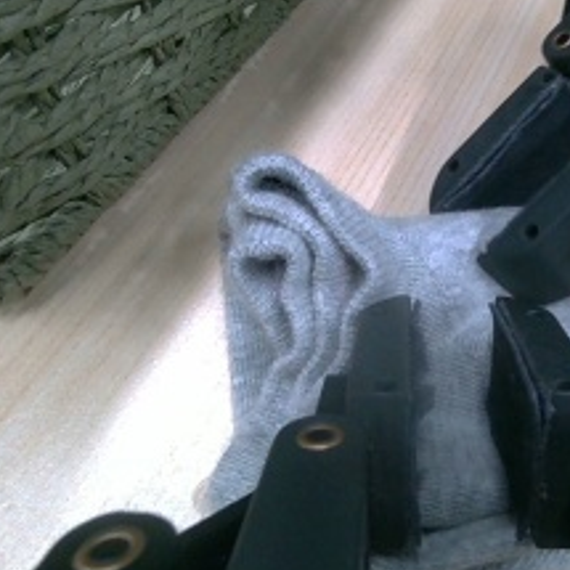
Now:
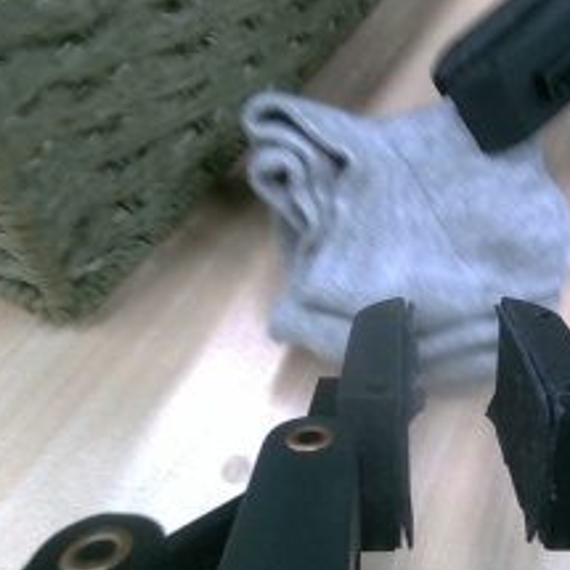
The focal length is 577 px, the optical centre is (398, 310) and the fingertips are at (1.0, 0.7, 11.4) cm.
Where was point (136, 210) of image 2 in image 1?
[77, 163]
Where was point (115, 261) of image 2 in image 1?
[50, 228]
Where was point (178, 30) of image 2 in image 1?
out of view
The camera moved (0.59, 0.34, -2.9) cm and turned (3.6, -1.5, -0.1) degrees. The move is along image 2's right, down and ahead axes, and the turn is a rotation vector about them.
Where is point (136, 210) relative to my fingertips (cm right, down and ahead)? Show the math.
Match in image 1: (77, 163)
Lens distortion: small
Without the rotation = (77, 163) rotated by (-3.6, 1.5, 0.1) degrees = (101, 202)
Shift in x = 101 - 136 = -35 px
Pixels from centre = 101 - 398 = -297 px
Depth = (focal length · move right - pixels from centre · move ahead) / shift = (577 · 0.59 - (-297) · (-2.9)) / (-35) = (340.43 - 861.3) / (-35) = -520.87 / (-35) = 14.9 cm
Right of the camera = (x - centre x) · depth / focal length = (136 - 398) · 14.9 / 577 = -6.8 cm
Down from the camera = (y - centre y) · depth / focal length = (210 - 310) · 14.9 / 577 = -2.6 cm
From the fingertips = (right, down, depth) - fingertips = (-6.8, -2.6, 14.9) - (1.0, 0.7, 11.4) = (-7.8, -3.3, 3.5) cm
If I closed now, would that point be between the fingertips? no
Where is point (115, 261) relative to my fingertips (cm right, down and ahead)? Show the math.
Match in image 1: (50, 228)
Lens distortion: small
Without the rotation = (50, 228) rotated by (-3.6, 1.5, 0.1) degrees = (73, 265)
Shift in x = 73 - 115 = -42 px
Pixels from centre = 73 - 398 = -325 px
Depth = (focal length · move right - pixels from centre · move ahead) / shift = (577 · 0.59 - (-325) · (-2.9)) / (-42) = (340.43 - 942.5) / (-42) = -602.07 / (-42) = 14.3 cm
Right of the camera = (x - centre x) · depth / focal length = (115 - 398) · 14.3 / 577 = -7.0 cm
Down from the camera = (y - centre y) · depth / focal length = (261 - 310) · 14.3 / 577 = -1.2 cm
From the fingertips = (right, down, depth) - fingertips = (-7.0, -1.2, 14.3) - (1.0, 0.7, 11.4) = (-8.0, -1.9, 2.9) cm
If I closed now, would that point be between the fingertips? no
